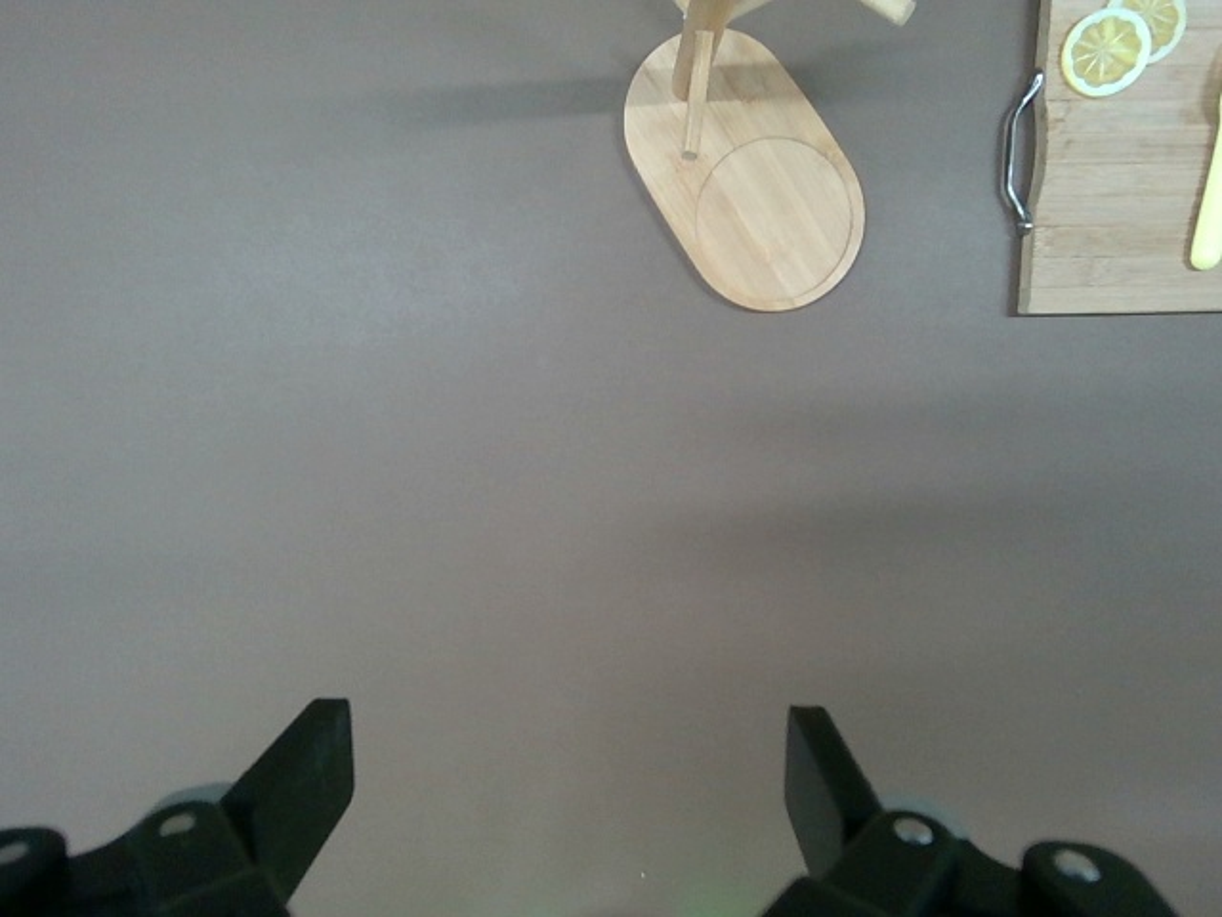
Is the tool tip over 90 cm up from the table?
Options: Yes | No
No
